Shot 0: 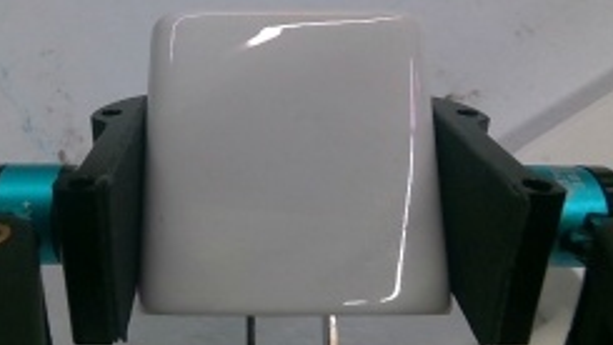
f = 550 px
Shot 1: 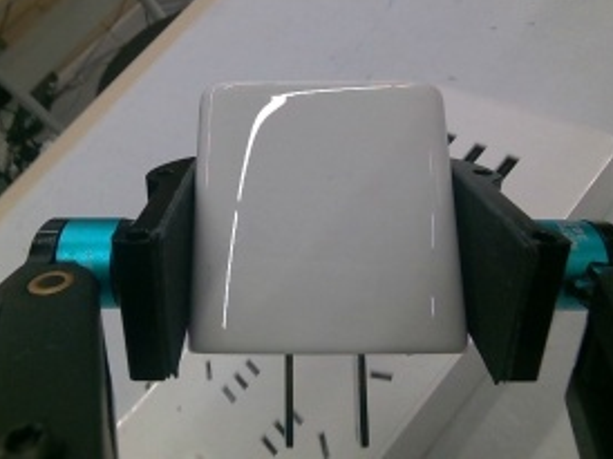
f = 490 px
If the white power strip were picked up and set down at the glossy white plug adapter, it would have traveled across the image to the right.
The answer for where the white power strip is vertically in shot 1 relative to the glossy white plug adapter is down.
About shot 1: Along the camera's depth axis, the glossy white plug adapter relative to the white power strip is closer.
